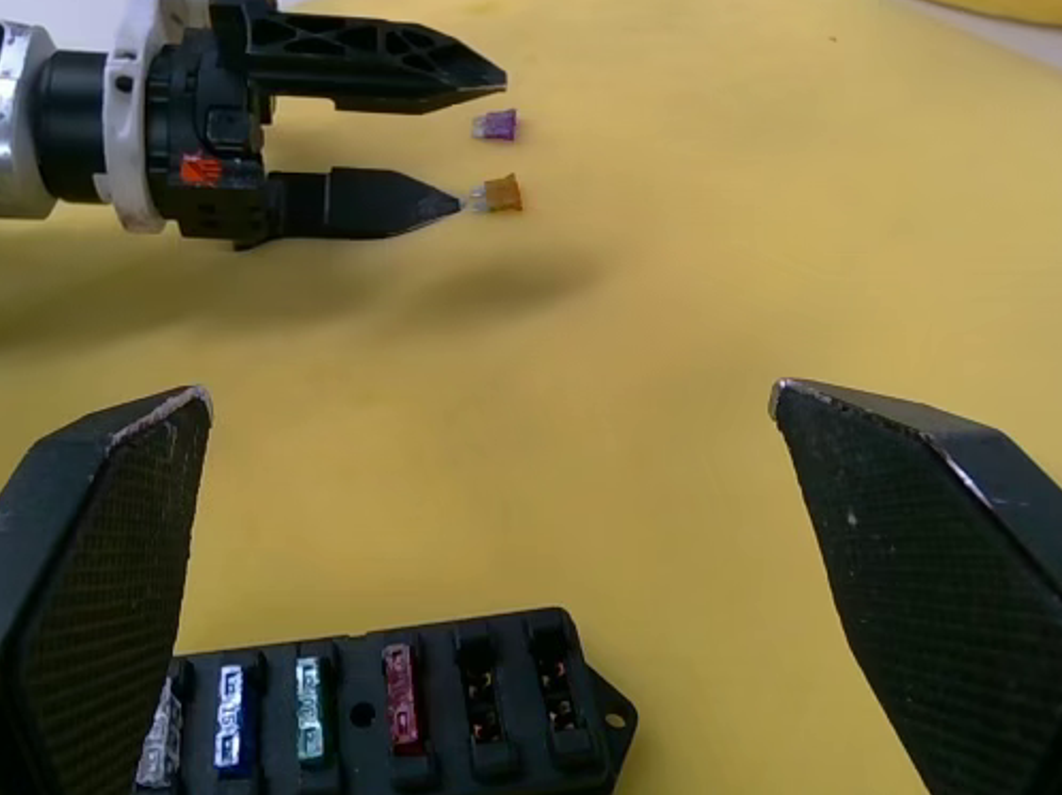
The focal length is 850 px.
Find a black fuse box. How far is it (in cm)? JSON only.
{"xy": [463, 736], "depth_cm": 17.0}
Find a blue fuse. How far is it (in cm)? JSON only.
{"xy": [239, 704], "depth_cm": 17.0}
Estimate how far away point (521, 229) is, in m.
0.313
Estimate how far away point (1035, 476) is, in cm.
7.0
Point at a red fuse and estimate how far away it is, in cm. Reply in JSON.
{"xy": [401, 683], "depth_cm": 17.3}
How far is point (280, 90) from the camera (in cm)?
25.9
